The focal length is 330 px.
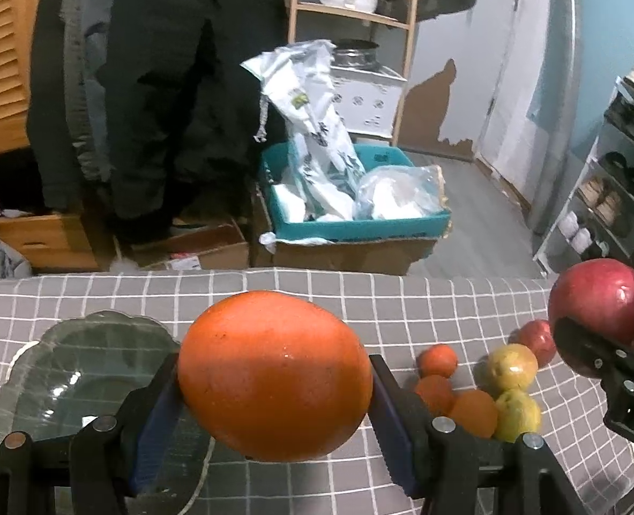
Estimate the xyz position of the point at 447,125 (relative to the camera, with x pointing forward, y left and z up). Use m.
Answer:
(1.675, -0.762, 0.749)

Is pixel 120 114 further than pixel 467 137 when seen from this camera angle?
No

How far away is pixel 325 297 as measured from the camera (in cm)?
39.5

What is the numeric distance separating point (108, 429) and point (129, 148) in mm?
515

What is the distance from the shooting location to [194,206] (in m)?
0.873

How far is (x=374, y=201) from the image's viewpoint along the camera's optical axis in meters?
0.619

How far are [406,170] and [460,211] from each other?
90.0cm

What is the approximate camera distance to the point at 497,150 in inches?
65.59

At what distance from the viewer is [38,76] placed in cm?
35.9

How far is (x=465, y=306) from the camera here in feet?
1.407

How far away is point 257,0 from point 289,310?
66.9 cm

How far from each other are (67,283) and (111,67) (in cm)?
33.4

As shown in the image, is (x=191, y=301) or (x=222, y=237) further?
(x=222, y=237)

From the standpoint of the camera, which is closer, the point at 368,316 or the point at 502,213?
the point at 368,316

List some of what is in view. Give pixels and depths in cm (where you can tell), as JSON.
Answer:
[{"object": "shoe rack", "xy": [623, 179]}, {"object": "clear glass bowl", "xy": [82, 383]}, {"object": "teal bin", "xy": [355, 228], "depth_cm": 56.4}]

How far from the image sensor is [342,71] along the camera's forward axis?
2.172 ft

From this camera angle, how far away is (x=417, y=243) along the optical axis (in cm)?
64.6

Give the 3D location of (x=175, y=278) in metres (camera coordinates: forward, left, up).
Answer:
(0.372, 0.171, -0.025)
